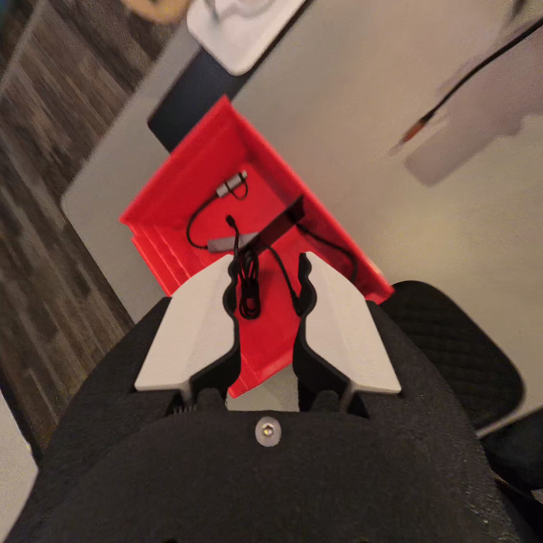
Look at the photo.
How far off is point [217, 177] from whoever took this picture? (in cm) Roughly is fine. 35 cm.
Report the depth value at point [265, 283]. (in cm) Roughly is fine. 35 cm.
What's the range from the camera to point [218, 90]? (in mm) 377 mm.
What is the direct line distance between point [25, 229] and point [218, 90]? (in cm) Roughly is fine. 224 cm.
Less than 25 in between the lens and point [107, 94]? No.
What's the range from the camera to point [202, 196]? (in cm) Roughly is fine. 37 cm.
